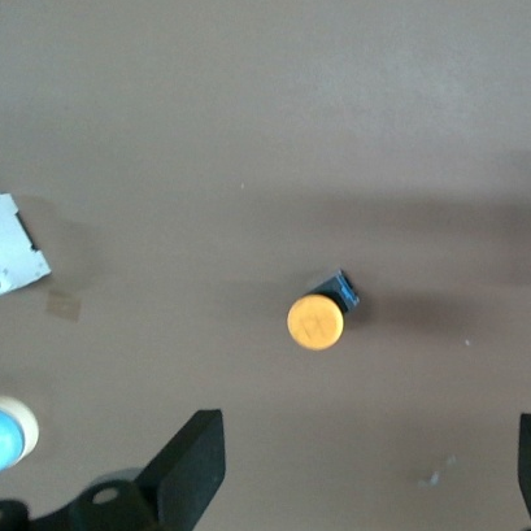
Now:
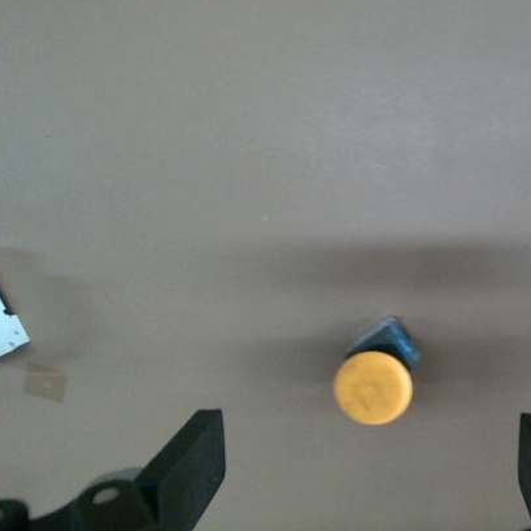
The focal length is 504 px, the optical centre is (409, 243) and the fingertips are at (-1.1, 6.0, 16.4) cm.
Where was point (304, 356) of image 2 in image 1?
[268, 296]
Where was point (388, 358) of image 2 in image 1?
[328, 301]
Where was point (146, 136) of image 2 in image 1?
[146, 113]
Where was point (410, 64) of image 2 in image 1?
[365, 67]
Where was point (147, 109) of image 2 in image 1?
[147, 90]
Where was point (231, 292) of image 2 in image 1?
[213, 243]
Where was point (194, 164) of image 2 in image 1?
[185, 137]
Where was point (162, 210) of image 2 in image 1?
[159, 174]
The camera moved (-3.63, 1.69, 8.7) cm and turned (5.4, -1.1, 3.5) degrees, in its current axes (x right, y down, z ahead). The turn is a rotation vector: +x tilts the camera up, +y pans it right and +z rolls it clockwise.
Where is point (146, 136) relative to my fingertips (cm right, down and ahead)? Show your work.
Match in image 1: (146, 113)
Lens distortion: small
Without the rotation = (146, 113) rotated by (-5.4, 1.1, -3.5) degrees = (157, 179)
Shift in y = 179 - 136 = 43 px
Pixels from centre = 179 - 243 = -64 px
Depth = (focal length × move down - pixels from centre × move ahead) / shift = (504 × 1.69 - (-64) × 8.7) / 43 = (851.76 - (-556.8)) / 43 = 1408.56 / 43 = 32.8 cm
Right of the camera ≈ -17.3 cm
Down from the camera ≈ -7.0 cm
From the fingertips = (right, down, depth) - fingertips = (-17.3, -7.0, 32.8) - (-1.1, 6.0, 16.4) = (-16.2, -13.0, 16.4) cm
Would closing now pinch that exact spot? no
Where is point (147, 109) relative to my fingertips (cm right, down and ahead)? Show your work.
Match in image 1: (147, 90)
Lens distortion: small
Without the rotation = (147, 90) rotated by (-5.4, 1.1, -3.5) degrees = (158, 157)
Shift in y = 157 - 109 = 48 px
Pixels from centre = 157 - 243 = -86 px
Depth = (focal length × move down - pixels from centre × move ahead) / shift = (504 × 1.69 - (-86) × 8.7) / 48 = (851.76 - (-748.2)) / 48 = 1599.96 / 48 = 33.3 cm
Right of the camera ≈ -17.5 cm
Down from the camera ≈ -8.9 cm
From the fingertips = (right, down, depth) - fingertips = (-17.5, -8.9, 33.3) - (-1.1, 6.0, 16.4) = (-16.4, -14.9, 16.9) cm
Would closing now pinch that exact spot? no
